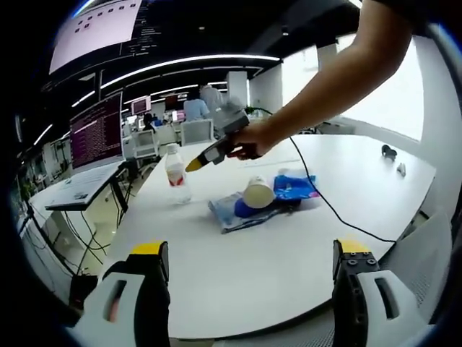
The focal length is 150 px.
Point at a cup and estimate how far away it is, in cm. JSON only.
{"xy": [258, 193], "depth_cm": 37.2}
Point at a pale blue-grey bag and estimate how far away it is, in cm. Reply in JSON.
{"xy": [232, 215], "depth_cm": 36.9}
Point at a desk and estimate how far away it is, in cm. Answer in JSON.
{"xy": [288, 253], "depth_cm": 26.5}
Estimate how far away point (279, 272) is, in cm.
22.8
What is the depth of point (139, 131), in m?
2.173
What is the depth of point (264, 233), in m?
0.321
